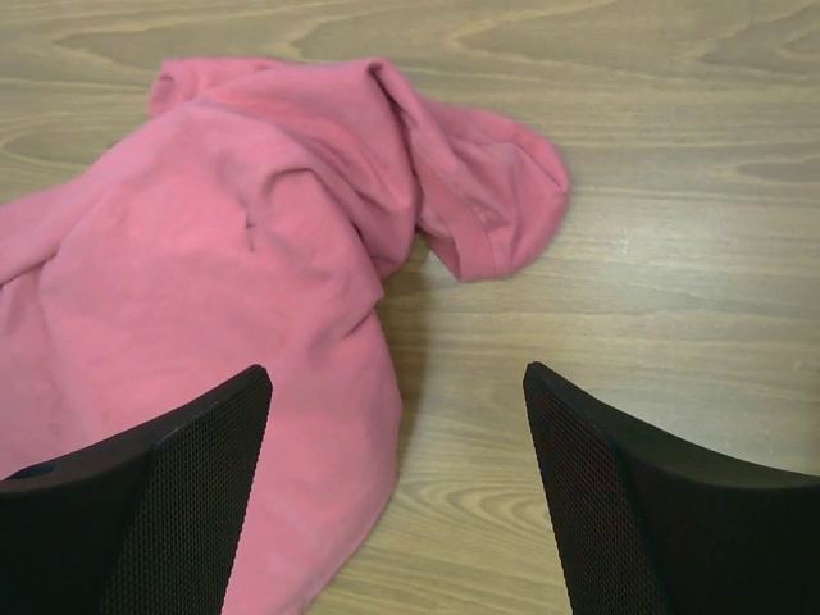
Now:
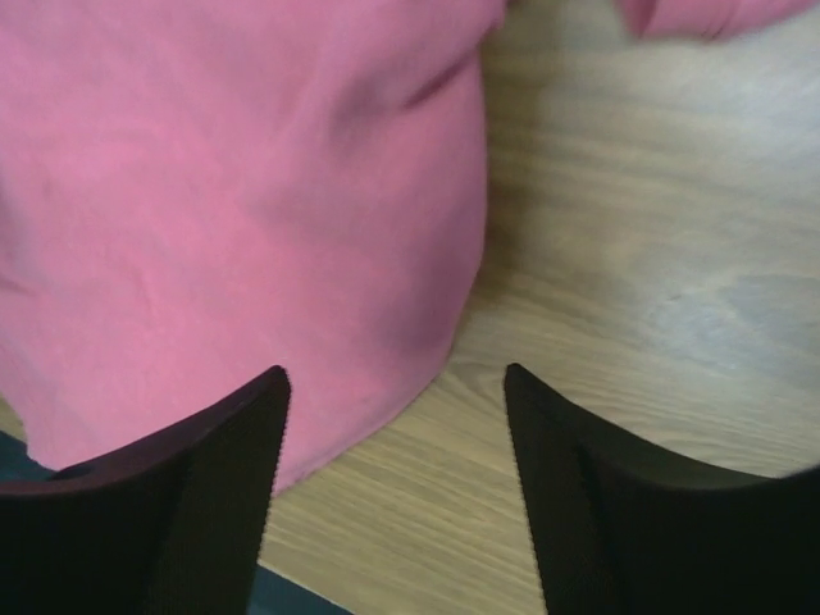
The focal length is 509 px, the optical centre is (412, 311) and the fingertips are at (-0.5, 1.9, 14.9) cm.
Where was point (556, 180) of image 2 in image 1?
[439, 357]
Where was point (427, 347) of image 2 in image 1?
[382, 476]
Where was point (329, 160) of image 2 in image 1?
[309, 368]
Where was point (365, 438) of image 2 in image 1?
[350, 557]
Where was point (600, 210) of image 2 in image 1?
[467, 370]
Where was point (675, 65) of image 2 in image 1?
[484, 291]
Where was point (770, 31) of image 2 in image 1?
[522, 269]
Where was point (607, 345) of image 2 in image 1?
[493, 451]
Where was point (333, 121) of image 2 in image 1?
[309, 348]
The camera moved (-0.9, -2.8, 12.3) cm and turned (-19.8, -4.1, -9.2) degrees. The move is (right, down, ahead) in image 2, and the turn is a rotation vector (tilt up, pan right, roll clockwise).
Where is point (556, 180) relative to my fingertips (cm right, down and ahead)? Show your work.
In image 1: (439, 357)
Lens distortion: small
Corrected for the turn = (439, 357) rotated by (19.8, 4.1, 9.2) degrees = (484, 186)
Parallax in x = 484 - 556 = -72 px
Pixels from centre = 484 - 412 = 72 px
Depth = (focal length * move right - pixels from centre * move ahead) / parallax = (509 * (-0.9) - 72 * 12.3) / (-72) = (-458.1 - 885.6) / (-72) = -1343.7 / (-72) = 18.7 cm
Right of the camera = (x - centre x) * depth / focal length = (556 - 412) * 18.7 / 509 = 5.3 cm
Down from the camera = (y - centre y) * depth / focal length = (180 - 311) * 18.7 / 509 = -4.8 cm
Offset = (right, down, depth) - fingertips = (5.3, -4.8, 18.7) - (-0.5, 1.9, 14.9) = (5.8, -6.7, 3.8) cm
Between the fingers? no
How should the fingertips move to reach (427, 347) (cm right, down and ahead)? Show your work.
In image 1: (382, 476)
Lens distortion: small
Corrected for the turn = (382, 476) rotated by (19.8, 4.1, 9.2) degrees = (408, 291)
Parallax in y = 291 - 347 = -56 px
Pixels from centre = 291 - 311 = -20 px
Depth = (focal length * move down - pixels from centre * move ahead) / parallax = (509 * (-2.8) - (-20) * 12.3) / (-56) = (-1425.2 - (-246)) / (-56) = -1179.2 / (-56) = 21.1 cm
Right of the camera = (x - centre x) * depth / focal length = (427 - 412) * 21.1 / 509 = 0.6 cm
Down from the camera = (y - centre y) * depth / focal length = (347 - 311) * 21.1 / 509 = 1.5 cm
Offset = (right, down, depth) - fingertips = (0.6, 1.5, 21.1) - (-0.5, 1.9, 14.9) = (1.1, -0.4, 6.2) cm
Between the fingers? no
